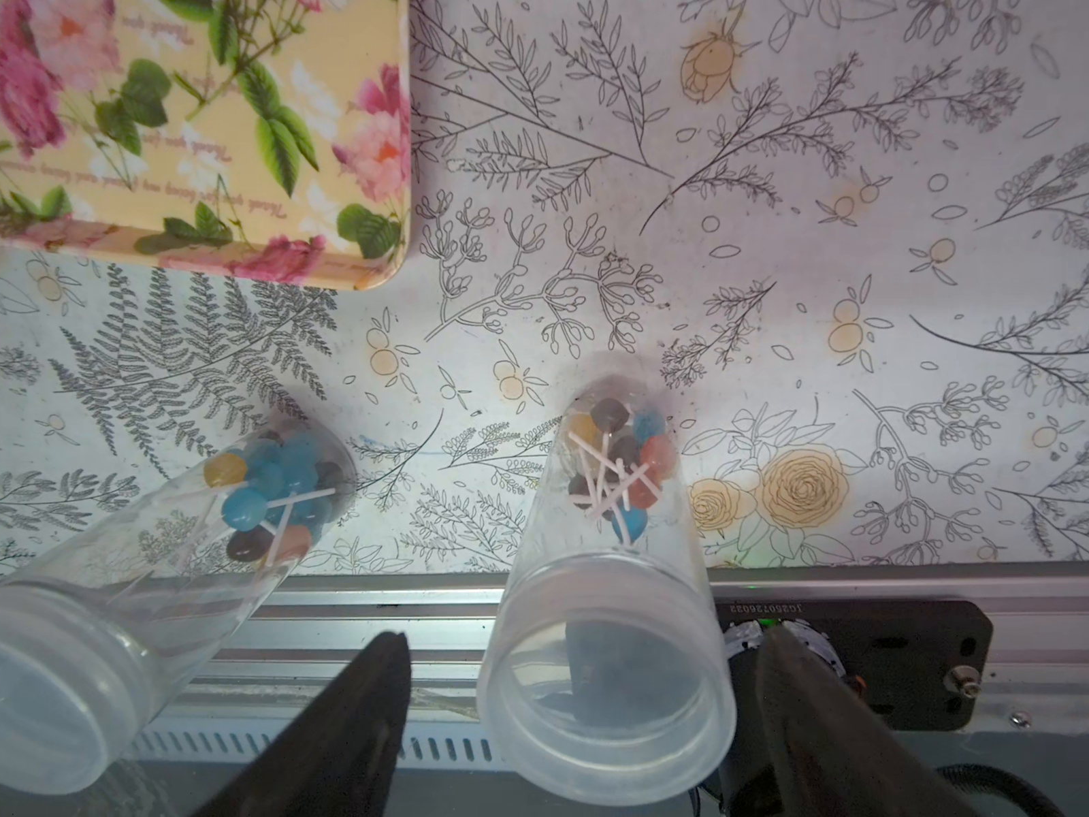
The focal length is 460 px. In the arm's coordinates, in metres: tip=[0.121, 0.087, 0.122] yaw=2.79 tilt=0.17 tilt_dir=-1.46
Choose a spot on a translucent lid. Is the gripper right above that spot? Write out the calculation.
Translucent lid: at (41, 687)
Spot straight below the gripper: (604, 436)
Gap right in the image ≈ -0.134 m
Gap up in the image ≈ -0.020 m
Image right, in the arm's axes = (cos(yaw), sin(yaw)) = (cos(2.79), sin(2.79)) = (-0.939, 0.344)
Image up, in the arm's axes = (-sin(yaw), cos(yaw)) = (-0.344, -0.939)
Move = gap right · image right + gap up · image up = -0.134 · (-0.939, 0.344) + (-0.020) · (-0.344, -0.939) = (0.133, -0.027) m
Goal = tip + move = (0.121, 0.087) + (0.133, -0.027) = (0.254, 0.060) m
Length of the move = √(0.133² + (-0.027)²) = 0.136 m
Lined up (within 0.02 m)? 0.136 ≥ 0.02, so no
